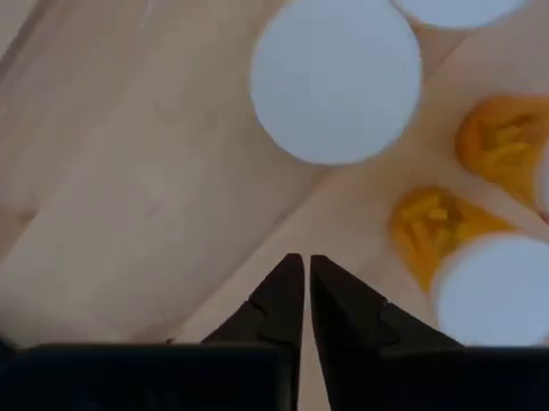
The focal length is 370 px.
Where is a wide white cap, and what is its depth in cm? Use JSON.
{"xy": [337, 78], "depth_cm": 8.5}
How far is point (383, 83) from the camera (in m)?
0.086
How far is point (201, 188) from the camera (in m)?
0.162
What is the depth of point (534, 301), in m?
0.113
